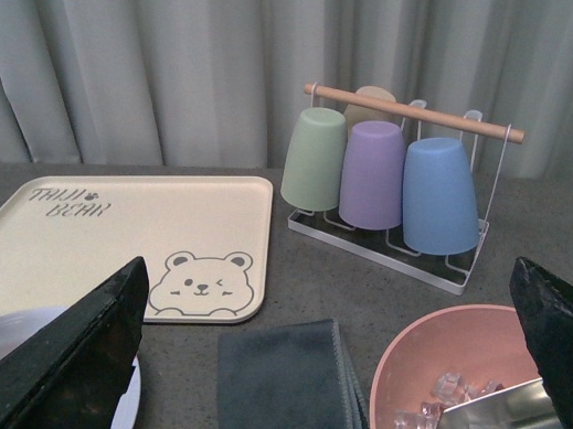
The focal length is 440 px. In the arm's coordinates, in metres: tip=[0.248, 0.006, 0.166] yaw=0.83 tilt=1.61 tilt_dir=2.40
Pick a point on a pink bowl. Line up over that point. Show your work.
Pink bowl: at (449, 364)
Where the gripper would land: below the image
Error right in the image: about 0.115 m
Error up in the image: about 0.156 m
Image right, in the arm's axes = (cos(yaw), sin(yaw)) = (cos(0.83), sin(0.83)) = (0.675, 0.738)
Image up, in the arm's axes = (-sin(yaw), cos(yaw)) = (-0.738, 0.675)
Move = error right * image right + error up * image up = 0.115 * (0.675, 0.738) + 0.156 * (-0.738, 0.675) = (-0.038, 0.190) m
New position = tip + move = (0.248, 0.006) + (-0.038, 0.190) = (0.210, 0.196) m
Distance to move = sqrt((-0.038)^2 + 0.190^2) = 0.194 m
Lined up to begin with (within 0.02 m)? 0.194 >= 0.02, so no
